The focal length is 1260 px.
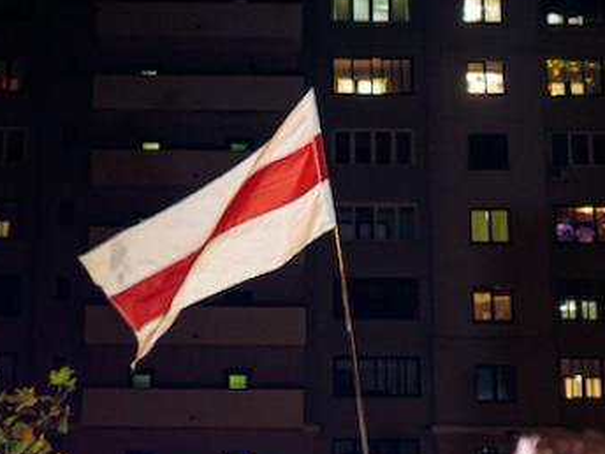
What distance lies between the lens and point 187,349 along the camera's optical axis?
4664 cm

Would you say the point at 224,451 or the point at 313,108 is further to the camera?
the point at 224,451

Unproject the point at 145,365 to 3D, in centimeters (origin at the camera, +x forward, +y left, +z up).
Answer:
(4690, 586, -514)

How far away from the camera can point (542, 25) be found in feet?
164

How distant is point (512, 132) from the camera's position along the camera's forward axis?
159ft

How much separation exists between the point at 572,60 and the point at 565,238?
7176 millimetres

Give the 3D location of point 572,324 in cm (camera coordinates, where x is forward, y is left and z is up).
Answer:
(4725, -1015, -367)

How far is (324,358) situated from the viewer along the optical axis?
4762 cm

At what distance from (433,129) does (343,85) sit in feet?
13.1

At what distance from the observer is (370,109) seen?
161 ft

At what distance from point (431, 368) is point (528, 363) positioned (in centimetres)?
356

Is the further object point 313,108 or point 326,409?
point 326,409

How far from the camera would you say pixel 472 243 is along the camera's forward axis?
47412 millimetres

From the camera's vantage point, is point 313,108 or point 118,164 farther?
point 118,164

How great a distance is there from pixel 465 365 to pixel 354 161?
8859mm

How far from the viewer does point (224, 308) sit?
46.4 m

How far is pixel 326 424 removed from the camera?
46.8m

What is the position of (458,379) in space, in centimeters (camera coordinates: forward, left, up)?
(4626, -573, -560)

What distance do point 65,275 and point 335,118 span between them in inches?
471

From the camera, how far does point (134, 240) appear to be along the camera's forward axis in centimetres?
1041

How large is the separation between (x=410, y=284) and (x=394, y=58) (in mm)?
9019
